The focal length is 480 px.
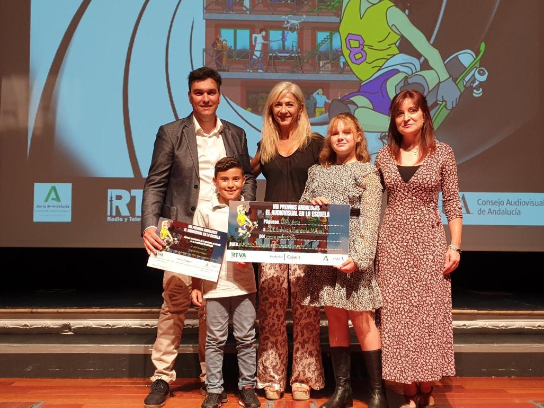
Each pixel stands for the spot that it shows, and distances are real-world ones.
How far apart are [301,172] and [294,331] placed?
83cm

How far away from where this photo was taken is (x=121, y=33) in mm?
4141

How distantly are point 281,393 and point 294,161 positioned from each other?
1212 mm

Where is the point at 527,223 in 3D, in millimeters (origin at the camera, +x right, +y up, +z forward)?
(2146, -167, 3976)

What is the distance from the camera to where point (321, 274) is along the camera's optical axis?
2.31m

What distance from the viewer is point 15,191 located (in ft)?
13.5

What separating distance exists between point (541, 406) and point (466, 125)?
93.7 inches

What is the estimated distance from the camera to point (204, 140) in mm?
2551

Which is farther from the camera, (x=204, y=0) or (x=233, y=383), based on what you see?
(x=204, y=0)

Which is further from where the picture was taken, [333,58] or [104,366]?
[333,58]

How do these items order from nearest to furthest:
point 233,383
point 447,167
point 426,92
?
point 447,167 < point 233,383 < point 426,92

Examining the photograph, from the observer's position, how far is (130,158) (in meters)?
4.08

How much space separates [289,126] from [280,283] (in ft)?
2.66

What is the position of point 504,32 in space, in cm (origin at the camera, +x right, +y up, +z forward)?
(197, 146, 404)

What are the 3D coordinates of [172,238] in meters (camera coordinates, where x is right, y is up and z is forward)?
(-0.47, -0.16, 2.30)

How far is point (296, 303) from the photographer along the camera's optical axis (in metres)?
2.46

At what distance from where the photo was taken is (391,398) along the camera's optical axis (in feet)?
8.30

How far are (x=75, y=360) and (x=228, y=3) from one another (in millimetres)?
2962

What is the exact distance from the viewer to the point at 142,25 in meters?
4.13

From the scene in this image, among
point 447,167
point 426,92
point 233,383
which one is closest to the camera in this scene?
point 447,167

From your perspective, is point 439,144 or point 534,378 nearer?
point 439,144

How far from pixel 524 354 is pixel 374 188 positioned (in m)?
1.61

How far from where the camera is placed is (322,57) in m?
4.05
